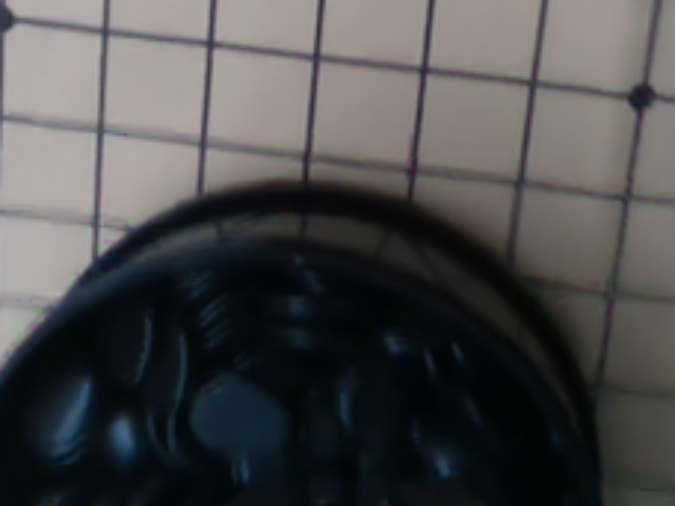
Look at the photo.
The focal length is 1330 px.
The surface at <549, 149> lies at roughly twenty-nine centimetres from the camera.
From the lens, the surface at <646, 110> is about twenty-eight centimetres away.
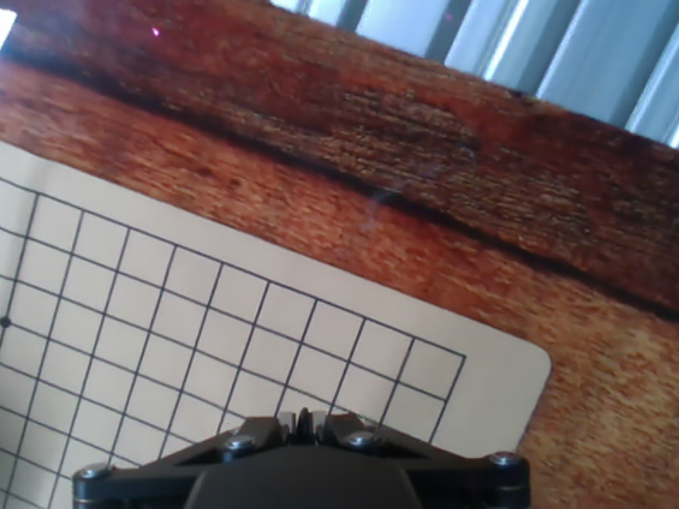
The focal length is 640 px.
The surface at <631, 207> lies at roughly twenty-seven centimetres from the camera.
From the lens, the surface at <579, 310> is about twenty-eight centimetres away.
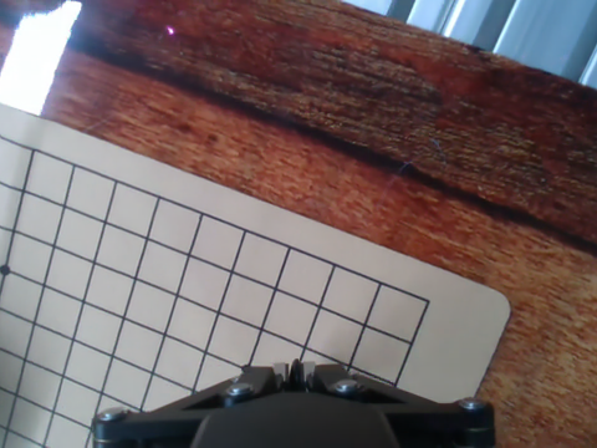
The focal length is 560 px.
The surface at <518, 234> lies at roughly twenty-five centimetres from the camera.
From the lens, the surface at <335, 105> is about twenty-six centimetres away.
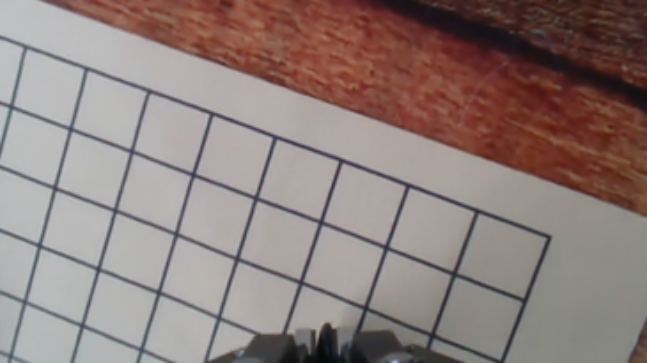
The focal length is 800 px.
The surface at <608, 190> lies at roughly twenty-five centimetres from the camera.
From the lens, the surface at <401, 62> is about twenty-six centimetres away.
